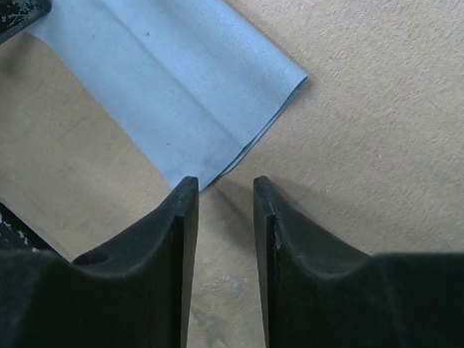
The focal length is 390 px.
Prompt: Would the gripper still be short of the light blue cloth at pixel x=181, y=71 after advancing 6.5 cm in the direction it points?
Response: No

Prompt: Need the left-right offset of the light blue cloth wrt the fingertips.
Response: 1.8 cm left

